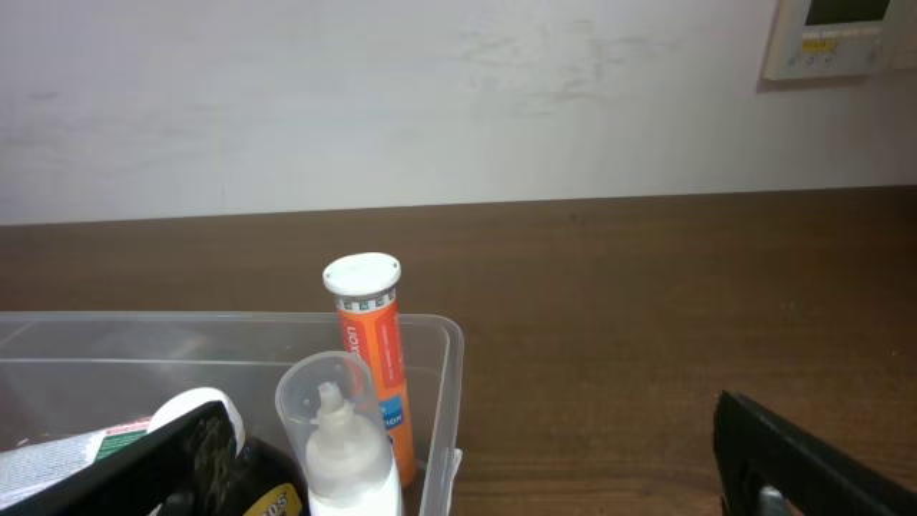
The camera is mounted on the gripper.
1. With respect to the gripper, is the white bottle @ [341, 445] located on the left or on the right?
left
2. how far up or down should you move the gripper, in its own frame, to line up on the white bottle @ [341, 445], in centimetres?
down by 4.5
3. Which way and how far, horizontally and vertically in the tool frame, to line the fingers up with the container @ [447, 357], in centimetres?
left by 0.4; down by 6.4
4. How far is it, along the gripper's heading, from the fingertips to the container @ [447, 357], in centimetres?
10.9
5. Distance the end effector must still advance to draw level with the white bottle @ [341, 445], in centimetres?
3.8
